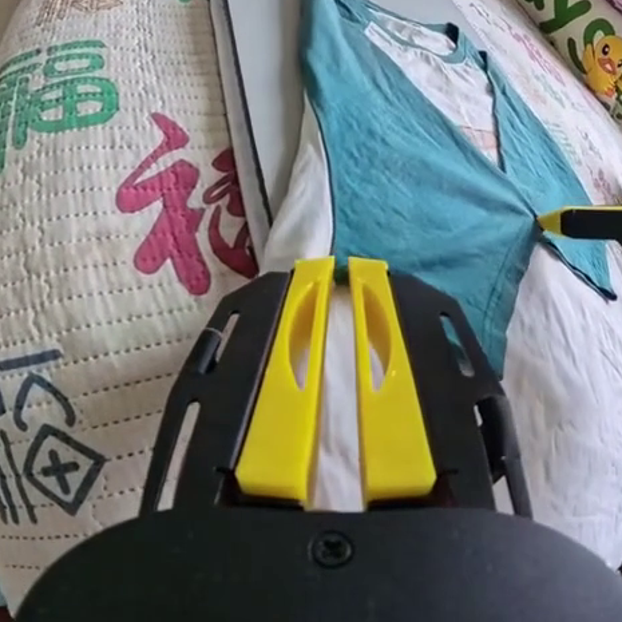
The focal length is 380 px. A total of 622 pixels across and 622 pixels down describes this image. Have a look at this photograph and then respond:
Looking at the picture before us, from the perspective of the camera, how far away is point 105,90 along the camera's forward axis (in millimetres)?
185

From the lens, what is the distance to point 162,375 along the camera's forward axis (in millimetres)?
156

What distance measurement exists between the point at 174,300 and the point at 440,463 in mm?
140

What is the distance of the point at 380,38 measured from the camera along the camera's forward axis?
302 millimetres

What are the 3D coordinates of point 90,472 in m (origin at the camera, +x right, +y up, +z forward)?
(-0.089, -0.068, 0.132)

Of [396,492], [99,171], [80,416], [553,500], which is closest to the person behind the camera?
[396,492]

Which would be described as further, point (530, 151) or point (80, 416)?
point (530, 151)

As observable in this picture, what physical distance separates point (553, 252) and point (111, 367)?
362 mm

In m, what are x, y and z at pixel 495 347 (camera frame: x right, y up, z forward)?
(0.119, -0.026, 0.227)

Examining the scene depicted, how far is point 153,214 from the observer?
180 millimetres

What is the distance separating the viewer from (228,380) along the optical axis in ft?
0.28

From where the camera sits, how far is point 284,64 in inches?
9.08

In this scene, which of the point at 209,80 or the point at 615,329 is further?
the point at 615,329

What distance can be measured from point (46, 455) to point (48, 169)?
0.14 metres

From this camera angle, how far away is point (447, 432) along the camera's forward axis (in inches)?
2.78

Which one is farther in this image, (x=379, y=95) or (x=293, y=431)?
(x=379, y=95)

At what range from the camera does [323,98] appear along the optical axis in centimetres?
22.2

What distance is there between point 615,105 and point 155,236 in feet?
5.48

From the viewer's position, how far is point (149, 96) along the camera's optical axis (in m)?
0.20

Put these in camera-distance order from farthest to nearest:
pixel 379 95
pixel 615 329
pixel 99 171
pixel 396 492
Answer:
pixel 615 329 > pixel 379 95 > pixel 99 171 > pixel 396 492

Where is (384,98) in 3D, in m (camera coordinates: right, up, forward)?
(0.056, 0.164, 0.256)

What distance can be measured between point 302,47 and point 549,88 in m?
0.67

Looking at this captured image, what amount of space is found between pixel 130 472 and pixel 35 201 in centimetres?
13.5
